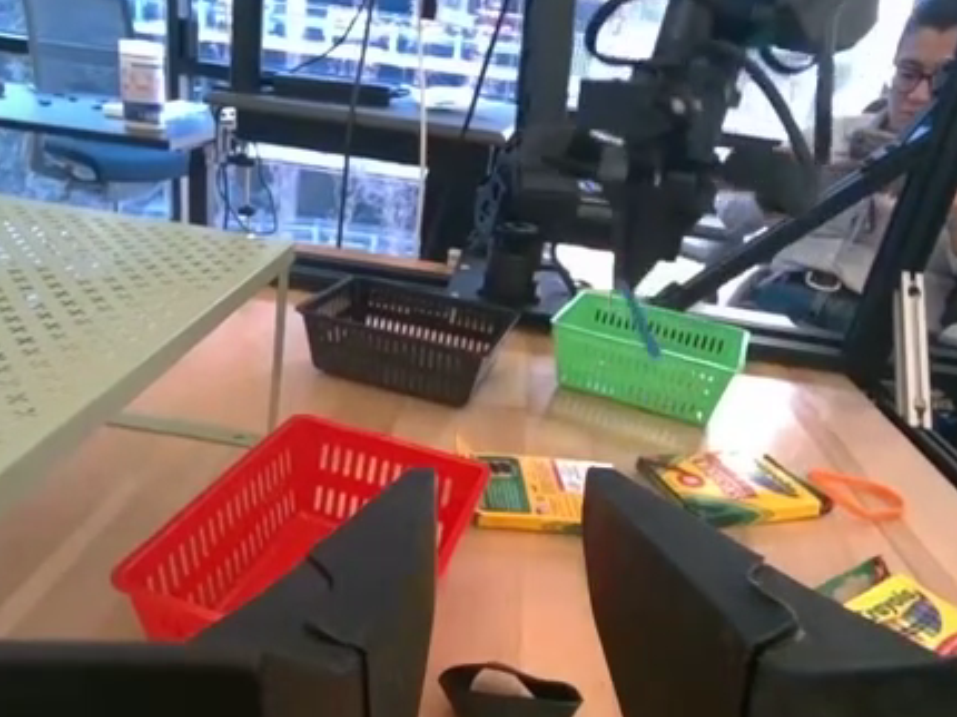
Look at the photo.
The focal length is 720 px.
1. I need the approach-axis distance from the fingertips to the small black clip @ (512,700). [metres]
0.127 m
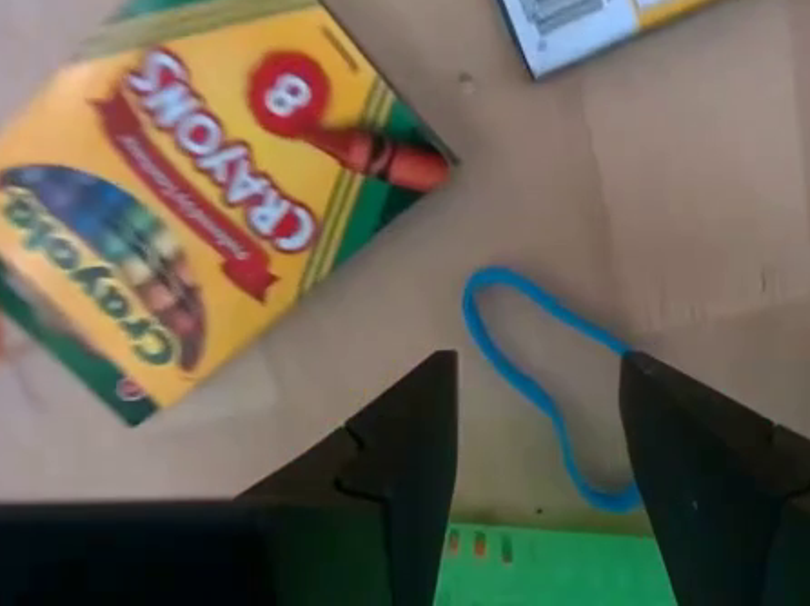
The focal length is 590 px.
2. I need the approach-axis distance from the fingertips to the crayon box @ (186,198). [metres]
0.033 m
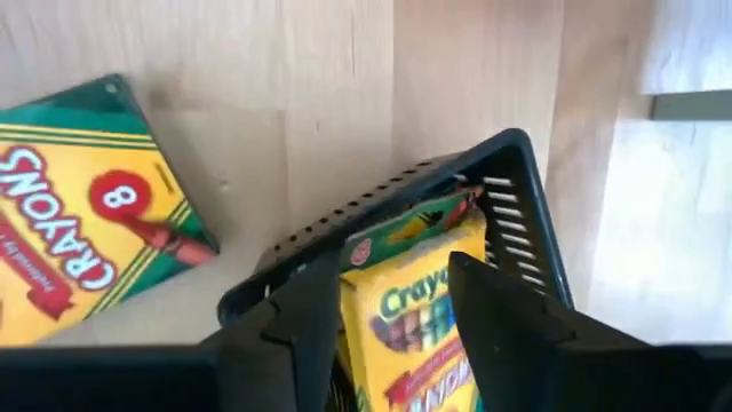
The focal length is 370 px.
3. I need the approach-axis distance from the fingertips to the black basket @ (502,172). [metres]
0.035 m
